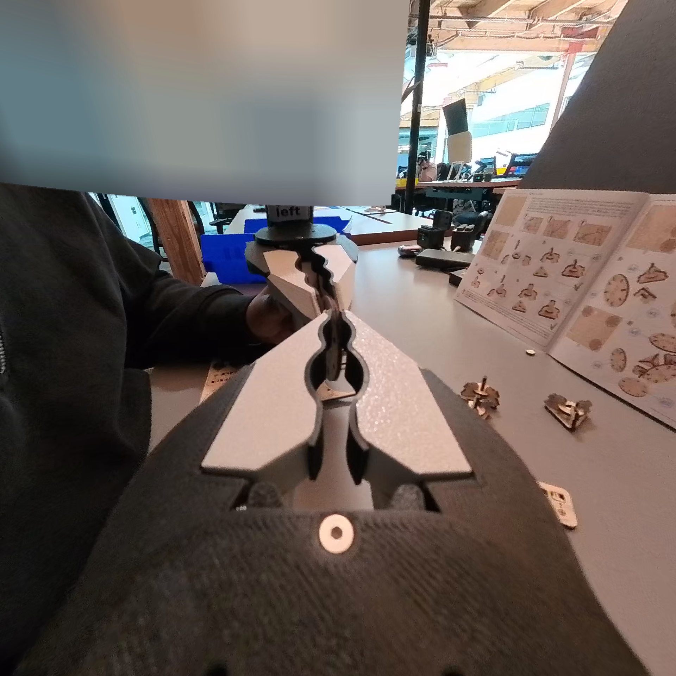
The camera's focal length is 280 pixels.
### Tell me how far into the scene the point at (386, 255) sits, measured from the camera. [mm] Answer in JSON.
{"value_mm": 746}

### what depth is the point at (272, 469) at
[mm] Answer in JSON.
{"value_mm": 65}

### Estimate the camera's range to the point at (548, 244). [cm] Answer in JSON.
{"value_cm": 33.4}

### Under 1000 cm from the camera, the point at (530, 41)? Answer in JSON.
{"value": true}

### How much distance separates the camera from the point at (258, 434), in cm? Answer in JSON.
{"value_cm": 7.2}

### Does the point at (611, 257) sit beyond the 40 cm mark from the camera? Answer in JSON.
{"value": false}

